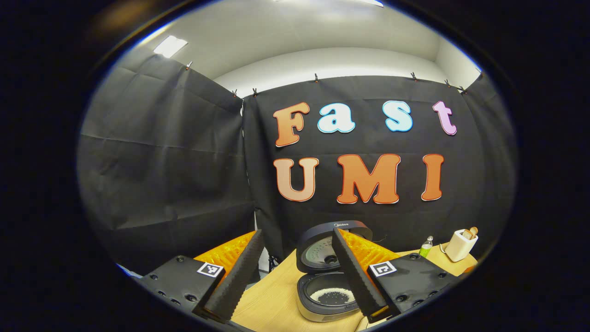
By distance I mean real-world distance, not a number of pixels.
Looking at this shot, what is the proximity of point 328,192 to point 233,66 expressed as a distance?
1944 millimetres

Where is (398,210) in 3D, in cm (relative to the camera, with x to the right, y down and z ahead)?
(60.2, 27.6, 68.0)

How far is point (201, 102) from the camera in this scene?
73.6cm

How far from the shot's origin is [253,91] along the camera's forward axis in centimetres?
116.5

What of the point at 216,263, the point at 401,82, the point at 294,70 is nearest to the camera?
the point at 216,263

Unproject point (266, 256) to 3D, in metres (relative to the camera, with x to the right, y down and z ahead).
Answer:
(-0.249, 0.877, 1.063)

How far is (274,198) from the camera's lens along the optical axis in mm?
1127

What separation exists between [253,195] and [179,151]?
69.0cm

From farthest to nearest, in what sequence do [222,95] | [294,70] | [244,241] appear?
[294,70] → [222,95] → [244,241]

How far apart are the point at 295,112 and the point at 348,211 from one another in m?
0.84

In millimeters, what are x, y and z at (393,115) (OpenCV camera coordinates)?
(605, -367, 708)

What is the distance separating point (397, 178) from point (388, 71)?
921 millimetres

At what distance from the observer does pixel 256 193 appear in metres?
1.13

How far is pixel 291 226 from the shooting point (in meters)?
1.02

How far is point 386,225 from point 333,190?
16.99 inches

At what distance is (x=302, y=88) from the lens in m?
0.98

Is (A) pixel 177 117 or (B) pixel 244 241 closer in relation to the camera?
(B) pixel 244 241

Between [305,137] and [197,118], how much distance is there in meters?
0.73

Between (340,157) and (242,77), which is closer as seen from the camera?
(340,157)

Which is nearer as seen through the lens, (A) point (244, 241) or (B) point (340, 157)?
(A) point (244, 241)

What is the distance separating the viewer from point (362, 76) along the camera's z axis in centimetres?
78.8

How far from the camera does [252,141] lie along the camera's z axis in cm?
114.2

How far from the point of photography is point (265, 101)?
3.660 feet
